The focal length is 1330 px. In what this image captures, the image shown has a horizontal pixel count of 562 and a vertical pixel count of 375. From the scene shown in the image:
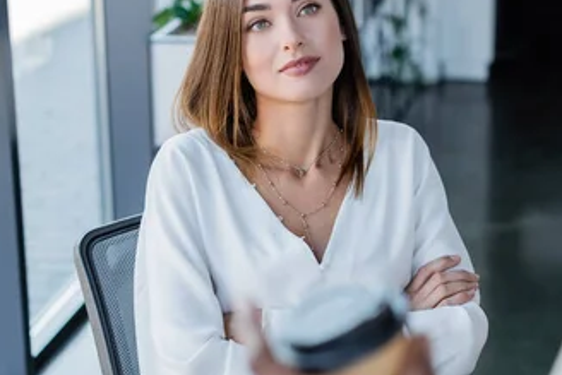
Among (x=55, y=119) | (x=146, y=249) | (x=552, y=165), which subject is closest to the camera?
(x=146, y=249)

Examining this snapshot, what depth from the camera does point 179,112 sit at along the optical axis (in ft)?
7.26

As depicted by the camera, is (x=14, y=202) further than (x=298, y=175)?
Yes

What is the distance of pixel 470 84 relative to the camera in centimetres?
734

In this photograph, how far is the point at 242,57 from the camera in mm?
2156

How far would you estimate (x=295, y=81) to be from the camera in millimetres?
2124

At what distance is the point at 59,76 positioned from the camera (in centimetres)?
449

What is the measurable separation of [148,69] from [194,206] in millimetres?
2578

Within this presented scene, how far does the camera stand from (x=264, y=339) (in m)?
0.67

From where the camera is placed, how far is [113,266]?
2150mm

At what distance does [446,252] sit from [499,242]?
2.96 meters

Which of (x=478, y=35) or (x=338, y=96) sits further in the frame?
(x=478, y=35)

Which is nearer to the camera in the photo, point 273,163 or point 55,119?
point 273,163

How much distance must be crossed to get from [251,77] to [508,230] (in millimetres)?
3125

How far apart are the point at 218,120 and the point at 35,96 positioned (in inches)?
91.0

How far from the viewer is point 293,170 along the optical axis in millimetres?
2136

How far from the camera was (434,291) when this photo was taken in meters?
2.03

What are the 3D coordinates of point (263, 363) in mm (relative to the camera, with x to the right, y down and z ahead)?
(-9, 85, 643)

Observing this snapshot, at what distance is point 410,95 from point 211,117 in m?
5.01

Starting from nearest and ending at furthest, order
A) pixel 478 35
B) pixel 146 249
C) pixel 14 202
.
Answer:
pixel 146 249 → pixel 14 202 → pixel 478 35

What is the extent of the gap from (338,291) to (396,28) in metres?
6.21

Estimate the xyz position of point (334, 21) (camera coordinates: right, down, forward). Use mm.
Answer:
(89, -276, 2201)

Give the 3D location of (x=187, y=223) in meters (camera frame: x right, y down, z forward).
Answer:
(-0.14, 0.05, 1.98)
